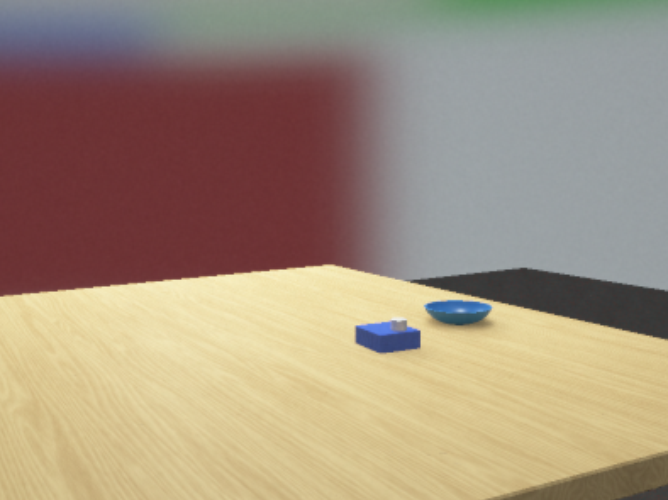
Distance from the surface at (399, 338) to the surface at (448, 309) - 0.229 m
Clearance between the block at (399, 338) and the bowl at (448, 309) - 0.093 m
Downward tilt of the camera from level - 7°
